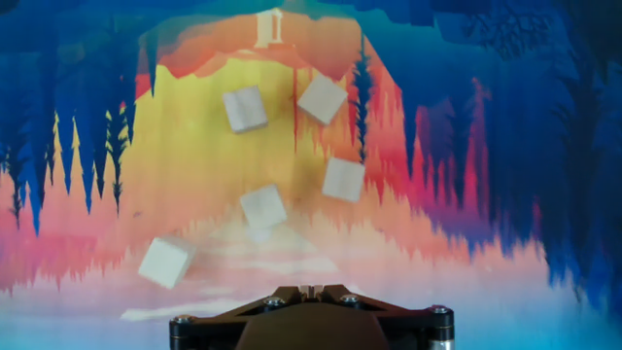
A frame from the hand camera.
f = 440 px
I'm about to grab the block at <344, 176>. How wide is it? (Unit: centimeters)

About 3.1cm.

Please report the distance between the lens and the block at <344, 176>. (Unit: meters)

Its depth is about 0.356m.

